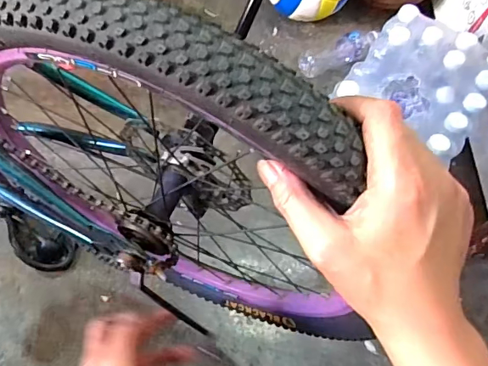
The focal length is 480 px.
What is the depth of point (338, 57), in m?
1.076
